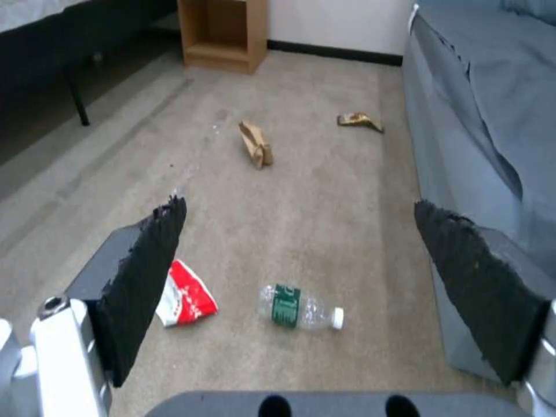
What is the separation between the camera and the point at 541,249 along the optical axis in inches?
13.67

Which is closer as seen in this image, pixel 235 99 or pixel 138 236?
pixel 138 236

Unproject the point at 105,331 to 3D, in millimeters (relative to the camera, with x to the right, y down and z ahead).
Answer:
(-42, 22, 67)

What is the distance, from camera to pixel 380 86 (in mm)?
1491

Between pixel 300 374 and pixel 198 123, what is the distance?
2.963 ft

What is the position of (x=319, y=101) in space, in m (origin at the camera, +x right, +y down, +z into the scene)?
(0.193, -0.394, 1.359)

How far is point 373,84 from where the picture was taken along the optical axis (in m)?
1.501

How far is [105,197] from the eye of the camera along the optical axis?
0.865 meters

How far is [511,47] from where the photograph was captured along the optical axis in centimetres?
74.8

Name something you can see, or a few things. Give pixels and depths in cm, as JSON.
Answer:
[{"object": "bottle", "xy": [297, 306], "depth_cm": 57.6}, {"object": "packet", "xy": [185, 295], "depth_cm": 61.6}]

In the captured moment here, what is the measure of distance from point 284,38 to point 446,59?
1.199m

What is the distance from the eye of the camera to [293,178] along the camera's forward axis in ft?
3.127

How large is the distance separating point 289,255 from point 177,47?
156.8cm

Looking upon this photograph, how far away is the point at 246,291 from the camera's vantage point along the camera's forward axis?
66.5 cm

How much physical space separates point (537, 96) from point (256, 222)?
658mm

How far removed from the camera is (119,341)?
0.071m

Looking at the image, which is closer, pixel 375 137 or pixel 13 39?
pixel 13 39

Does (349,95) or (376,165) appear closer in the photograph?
(376,165)
